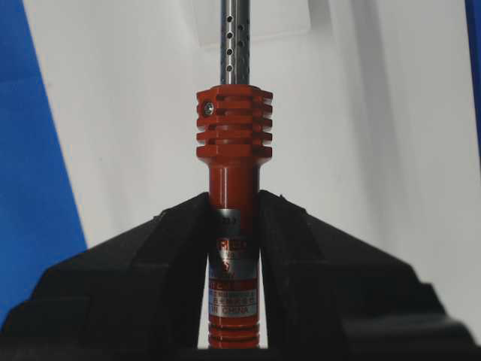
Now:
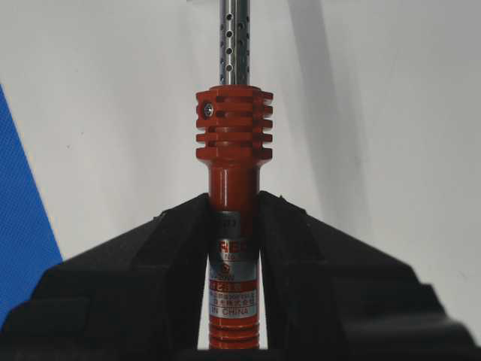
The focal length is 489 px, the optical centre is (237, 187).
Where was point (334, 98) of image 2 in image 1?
[318, 125]
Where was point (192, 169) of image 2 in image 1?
[201, 183]
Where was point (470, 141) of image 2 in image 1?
[432, 163]
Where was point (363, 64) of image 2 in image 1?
[342, 99]
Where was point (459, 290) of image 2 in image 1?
hidden
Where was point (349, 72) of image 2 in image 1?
[331, 105]
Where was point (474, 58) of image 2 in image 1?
[432, 95]
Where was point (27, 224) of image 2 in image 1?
[61, 229]
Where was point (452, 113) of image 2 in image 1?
[417, 140]
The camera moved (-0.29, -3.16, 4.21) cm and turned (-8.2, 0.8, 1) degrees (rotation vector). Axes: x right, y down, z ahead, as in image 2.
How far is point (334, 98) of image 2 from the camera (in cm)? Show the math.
Match in image 1: (318, 125)
Lens distortion: small
With the camera's turn undone = (318, 125) rotated by (8.2, -0.8, -1) degrees = (312, 51)
Disparity in y = 51 - 98 = -47 px
Pixels from centre = 51 - 187 = -136 px
Depth = (focal length * move down - pixels from centre * move ahead) / disparity = (489 * (-3.16) - (-136) * 4.21) / (-47) = (-1545.24 - (-572.56)) / (-47) = -972.68 / (-47) = 20.7 cm
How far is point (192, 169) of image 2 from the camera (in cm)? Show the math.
Match in image 1: (201, 183)
Lens distortion: small
With the camera's turn undone = (201, 183) rotated by (8.2, -0.8, -1) degrees = (193, 113)
Disparity in y = 113 - 169 = -56 px
Pixels from centre = 113 - 187 = -74 px
Depth = (focal length * move down - pixels from centre * move ahead) / disparity = (489 * (-3.16) - (-74) * 4.21) / (-56) = (-1545.24 - (-311.54)) / (-56) = -1233.7 / (-56) = 22.0 cm
